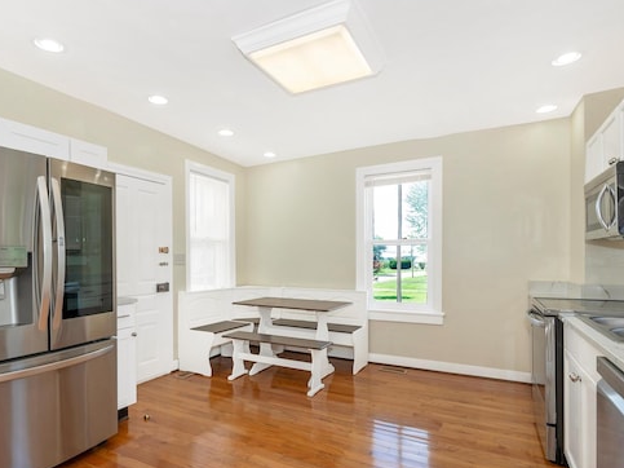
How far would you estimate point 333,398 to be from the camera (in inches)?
132

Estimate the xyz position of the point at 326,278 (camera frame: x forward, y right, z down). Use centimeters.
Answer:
(487, 16, 57)

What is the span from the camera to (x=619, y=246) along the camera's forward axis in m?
3.24

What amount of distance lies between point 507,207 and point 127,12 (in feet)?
12.1

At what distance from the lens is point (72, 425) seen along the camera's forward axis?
2081 mm

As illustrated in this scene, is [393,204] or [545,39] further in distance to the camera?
[393,204]

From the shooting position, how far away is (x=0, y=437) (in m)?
1.74

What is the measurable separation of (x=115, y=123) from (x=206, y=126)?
831 millimetres

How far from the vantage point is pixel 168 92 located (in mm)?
3023

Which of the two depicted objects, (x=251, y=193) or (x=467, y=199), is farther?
(x=251, y=193)

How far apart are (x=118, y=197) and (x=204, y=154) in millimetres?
1423

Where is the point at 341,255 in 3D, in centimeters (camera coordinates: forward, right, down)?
(481, 34, 27)

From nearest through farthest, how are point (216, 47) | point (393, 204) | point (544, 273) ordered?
1. point (216, 47)
2. point (544, 273)
3. point (393, 204)

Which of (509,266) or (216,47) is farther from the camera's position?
(509,266)

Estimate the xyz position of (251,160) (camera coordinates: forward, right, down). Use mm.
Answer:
(5155, -835, -967)

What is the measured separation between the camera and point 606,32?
2.54 metres

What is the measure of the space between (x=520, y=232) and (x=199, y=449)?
11.6 ft

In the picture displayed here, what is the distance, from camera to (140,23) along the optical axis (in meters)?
2.15

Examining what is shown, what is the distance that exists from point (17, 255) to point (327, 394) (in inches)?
105

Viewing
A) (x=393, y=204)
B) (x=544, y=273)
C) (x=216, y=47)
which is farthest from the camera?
(x=393, y=204)

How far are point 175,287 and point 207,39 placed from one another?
2564mm

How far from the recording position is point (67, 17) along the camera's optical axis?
6.73 feet

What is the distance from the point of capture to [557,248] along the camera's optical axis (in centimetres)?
391
